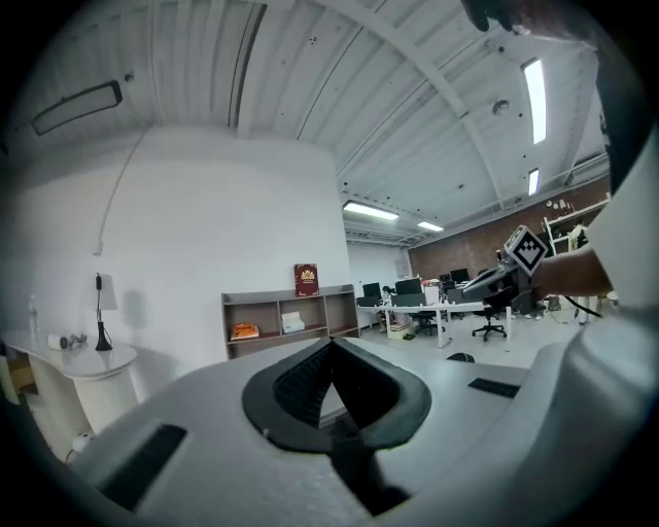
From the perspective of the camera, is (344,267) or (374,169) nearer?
(344,267)

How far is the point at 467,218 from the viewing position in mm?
3607

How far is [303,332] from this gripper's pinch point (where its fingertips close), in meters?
0.91

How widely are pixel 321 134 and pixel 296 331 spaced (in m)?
1.86

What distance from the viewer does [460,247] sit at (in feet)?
12.71

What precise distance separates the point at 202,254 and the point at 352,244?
13.793ft

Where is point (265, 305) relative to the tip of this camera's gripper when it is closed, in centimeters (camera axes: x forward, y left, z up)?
(83.2, 40.5, -23.4)

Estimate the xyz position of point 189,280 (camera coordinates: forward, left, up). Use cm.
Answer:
(75.9, 82.8, -12.0)

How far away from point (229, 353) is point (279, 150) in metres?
1.65

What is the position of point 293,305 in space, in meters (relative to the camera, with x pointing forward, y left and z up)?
(1.030, 0.226, -0.305)

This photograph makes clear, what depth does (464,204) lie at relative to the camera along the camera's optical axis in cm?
296.7

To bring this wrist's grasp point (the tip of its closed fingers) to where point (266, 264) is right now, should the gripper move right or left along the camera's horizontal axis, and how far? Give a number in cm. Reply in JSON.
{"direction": "left", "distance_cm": 41.7}

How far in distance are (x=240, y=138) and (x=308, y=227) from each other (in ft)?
3.46

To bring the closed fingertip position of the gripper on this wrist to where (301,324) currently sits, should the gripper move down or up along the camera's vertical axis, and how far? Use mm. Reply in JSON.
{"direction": "down", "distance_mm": 350}

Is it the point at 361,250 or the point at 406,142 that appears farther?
the point at 361,250

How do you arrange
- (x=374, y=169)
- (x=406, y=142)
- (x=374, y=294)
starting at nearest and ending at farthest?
1. (x=406, y=142)
2. (x=374, y=169)
3. (x=374, y=294)

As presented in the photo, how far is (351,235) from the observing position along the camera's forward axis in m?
4.32

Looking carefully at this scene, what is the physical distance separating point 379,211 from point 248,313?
2.25m

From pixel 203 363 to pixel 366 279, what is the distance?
4348mm

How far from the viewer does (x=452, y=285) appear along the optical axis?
3.29 m

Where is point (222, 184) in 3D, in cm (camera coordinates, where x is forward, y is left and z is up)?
(96.2, 77.1, 56.4)

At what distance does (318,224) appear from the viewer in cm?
127.1

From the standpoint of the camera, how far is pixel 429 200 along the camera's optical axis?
287.7 centimetres

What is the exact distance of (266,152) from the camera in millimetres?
1183

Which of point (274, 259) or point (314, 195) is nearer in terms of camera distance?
point (274, 259)

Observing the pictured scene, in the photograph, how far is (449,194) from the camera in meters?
2.60

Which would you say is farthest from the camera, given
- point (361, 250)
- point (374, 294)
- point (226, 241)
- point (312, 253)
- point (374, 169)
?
point (361, 250)
